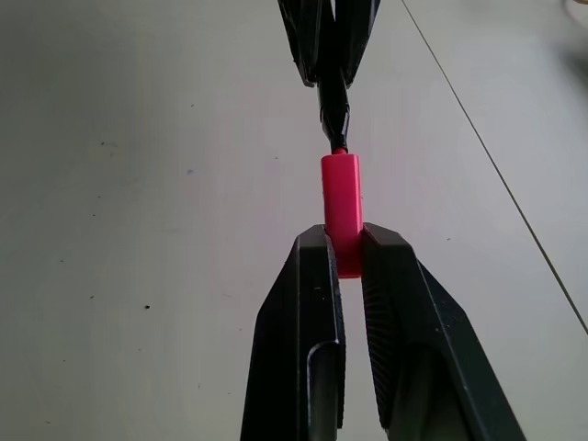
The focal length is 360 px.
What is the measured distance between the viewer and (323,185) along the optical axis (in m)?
0.098

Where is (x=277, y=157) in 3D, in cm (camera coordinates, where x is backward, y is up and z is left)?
(-22.2, 3.8, 0.7)

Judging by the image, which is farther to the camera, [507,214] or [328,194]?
[507,214]

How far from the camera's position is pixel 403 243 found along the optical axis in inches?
3.18

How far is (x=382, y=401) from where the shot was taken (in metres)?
0.071

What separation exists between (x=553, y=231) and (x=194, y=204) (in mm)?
217

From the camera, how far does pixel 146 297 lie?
163 mm

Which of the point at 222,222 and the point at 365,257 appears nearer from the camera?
the point at 365,257

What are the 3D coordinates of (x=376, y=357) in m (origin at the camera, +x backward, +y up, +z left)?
(-0.075, -0.028, -0.018)

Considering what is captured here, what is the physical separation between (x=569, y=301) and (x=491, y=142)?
11.9 centimetres

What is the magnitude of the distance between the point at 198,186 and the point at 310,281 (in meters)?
0.146

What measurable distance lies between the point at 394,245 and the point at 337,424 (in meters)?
0.037

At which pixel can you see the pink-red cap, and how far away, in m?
[342, 204], 0.097 m

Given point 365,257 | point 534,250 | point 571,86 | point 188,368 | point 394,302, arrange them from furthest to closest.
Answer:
1. point 571,86
2. point 534,250
3. point 188,368
4. point 365,257
5. point 394,302

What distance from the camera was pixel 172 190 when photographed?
197mm

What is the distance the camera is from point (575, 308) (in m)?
0.195

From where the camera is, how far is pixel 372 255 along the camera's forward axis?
0.082 m

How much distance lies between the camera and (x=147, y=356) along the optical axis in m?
0.148
